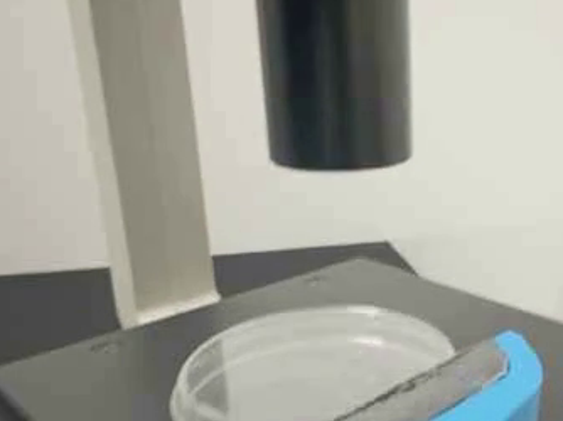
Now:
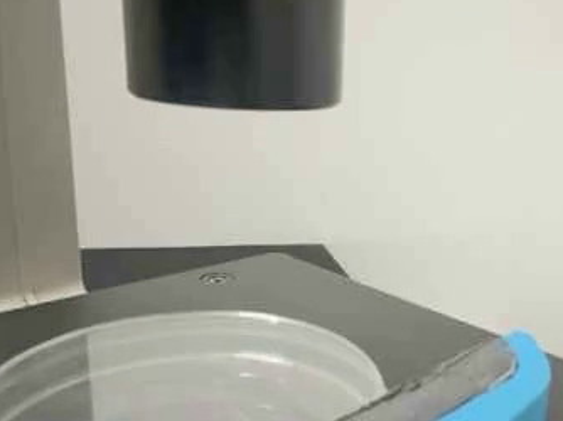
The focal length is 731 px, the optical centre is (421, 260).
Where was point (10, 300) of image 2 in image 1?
[167, 309]
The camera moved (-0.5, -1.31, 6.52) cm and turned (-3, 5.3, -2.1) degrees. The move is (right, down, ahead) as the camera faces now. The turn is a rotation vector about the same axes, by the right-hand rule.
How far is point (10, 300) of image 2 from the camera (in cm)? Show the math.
Match in image 1: (167, 309)
Lens distortion: too large to triangulate
Estimated depth ~ 25.6 cm
